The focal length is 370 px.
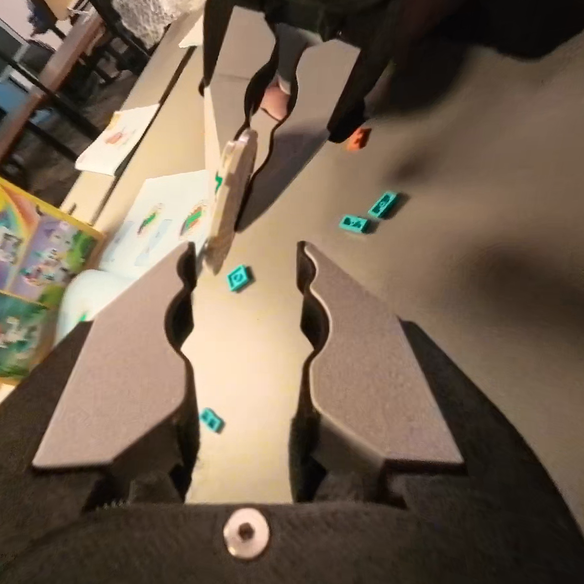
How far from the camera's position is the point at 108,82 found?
3838 millimetres

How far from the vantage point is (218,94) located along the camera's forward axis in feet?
0.556

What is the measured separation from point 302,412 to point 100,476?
14.4 cm

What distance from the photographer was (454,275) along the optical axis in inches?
7.41

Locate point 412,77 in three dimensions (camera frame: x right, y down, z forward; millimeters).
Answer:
(80, -148, 260)

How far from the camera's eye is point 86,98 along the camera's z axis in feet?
13.679

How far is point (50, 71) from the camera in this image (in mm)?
2152

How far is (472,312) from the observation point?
0.177m

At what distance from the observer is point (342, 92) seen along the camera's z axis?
175mm

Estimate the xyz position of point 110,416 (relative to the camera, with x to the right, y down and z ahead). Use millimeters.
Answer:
(-35, 24, 67)

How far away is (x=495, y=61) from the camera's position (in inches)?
8.99

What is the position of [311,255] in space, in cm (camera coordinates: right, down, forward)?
(0.5, -1.2, 12.5)

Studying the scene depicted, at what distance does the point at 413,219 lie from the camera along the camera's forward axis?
0.699 ft

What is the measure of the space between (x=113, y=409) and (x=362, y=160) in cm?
23.0
